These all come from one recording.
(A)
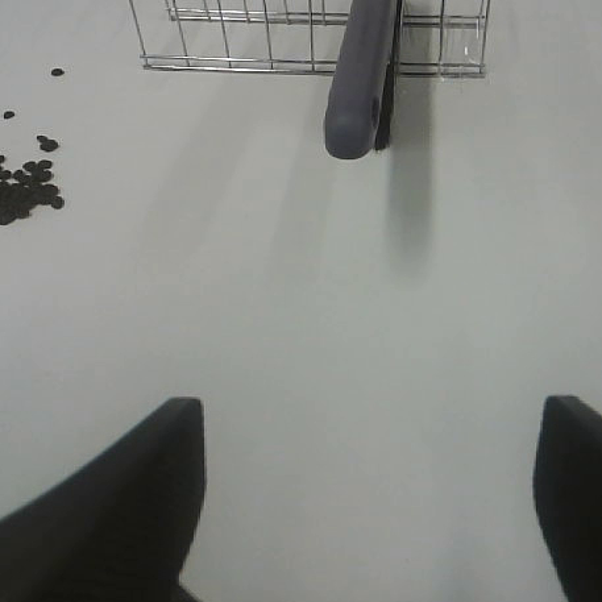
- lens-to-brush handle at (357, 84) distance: 35.9 cm
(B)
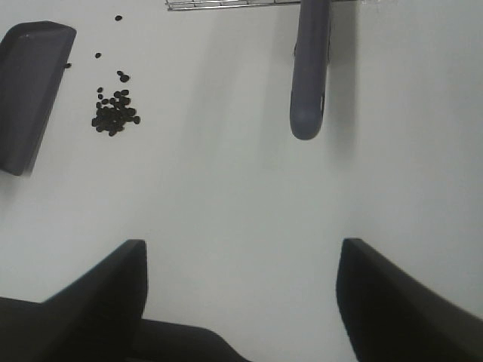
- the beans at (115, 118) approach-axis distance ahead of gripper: 38.1 cm
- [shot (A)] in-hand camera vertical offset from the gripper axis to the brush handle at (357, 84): 3.9 cm up
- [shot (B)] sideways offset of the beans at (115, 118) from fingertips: 15.5 cm left
